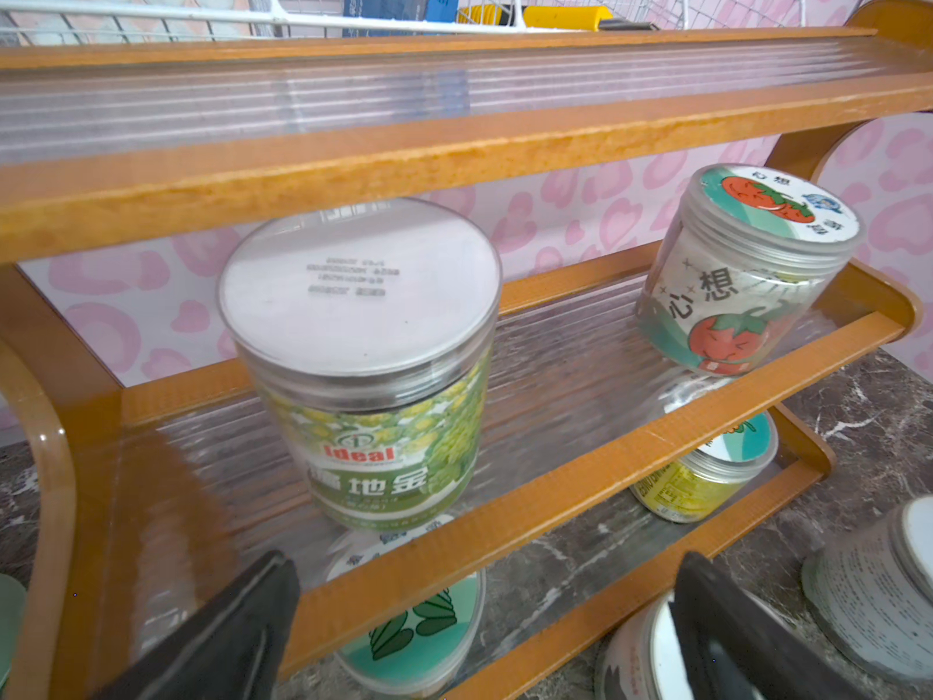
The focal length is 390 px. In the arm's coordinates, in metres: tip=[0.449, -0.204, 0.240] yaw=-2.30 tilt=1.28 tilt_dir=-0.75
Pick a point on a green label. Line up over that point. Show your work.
Green label: pixel (395, 465)
Going straight down, the gripper lands at: (472, 640)
Offset right in the picture ≈ -0.026 m
Offset up in the picture ≈ 0.033 m
Picture right, in the arm's axes = (cos(yaw), sin(yaw)) = (cos(-2.30), sin(-2.30)) = (-0.666, -0.746)
Picture up, in the arm's axes = (-sin(yaw), cos(yaw)) = (0.746, -0.666)
Move = offset right × picture right + offset up × picture up = -0.026 × (-0.666, -0.746) + 0.033 × (0.746, -0.666) = (0.042, -0.003) m
Goal = tip + move = (0.449, -0.204) + (0.042, -0.003) = (0.491, -0.207) m
Distance to move = √(0.042² + (-0.003)²) = 0.042 m
Lined up to begin with (within 0.02 m)? 0.042 ≥ 0.02, so no
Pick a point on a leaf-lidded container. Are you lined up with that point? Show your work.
Leaf-lidded container: pixel (418, 629)
Going straight down, the gripper lands at: (472, 640)
Offset right in the picture ≈ -0.024 m
Offset up in the picture ≈ 0.015 m
Picture right, in the arm's axes = (cos(yaw), sin(yaw)) = (cos(-2.30), sin(-2.30)) = (-0.666, -0.746)
Picture up, in the arm's axes = (-sin(yaw), cos(yaw)) = (0.746, -0.666)
Move = offset right × picture right + offset up × picture up = -0.024 × (-0.666, -0.746) + 0.015 × (0.746, -0.666) = (0.027, 0.008) m
Goal = tip + move = (0.449, -0.204) + (0.027, 0.008) = (0.476, -0.196) m
Distance to move = √(0.027² + 0.008²) = 0.028 m
Lined up (within 0.02 m)? 0.028 ≥ 0.02, so no
